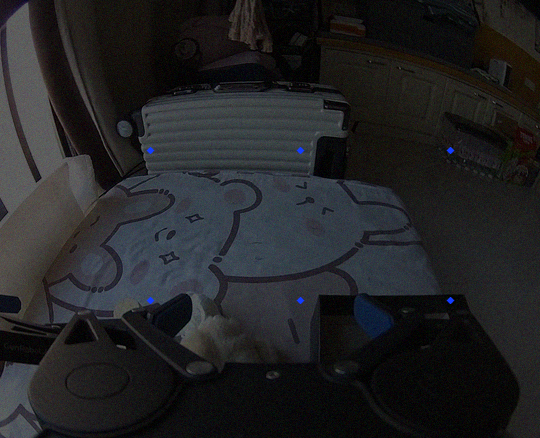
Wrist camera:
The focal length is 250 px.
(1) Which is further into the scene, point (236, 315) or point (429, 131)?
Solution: Point (429, 131)
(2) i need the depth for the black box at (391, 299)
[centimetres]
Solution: 25.7 centimetres
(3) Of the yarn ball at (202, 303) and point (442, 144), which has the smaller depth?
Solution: The yarn ball at (202, 303)
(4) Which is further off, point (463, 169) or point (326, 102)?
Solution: Point (463, 169)
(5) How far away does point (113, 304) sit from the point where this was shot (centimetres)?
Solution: 31.3 centimetres
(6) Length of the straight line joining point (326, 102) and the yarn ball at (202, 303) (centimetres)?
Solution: 42.9 centimetres
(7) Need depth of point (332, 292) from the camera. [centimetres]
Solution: 33.7 centimetres
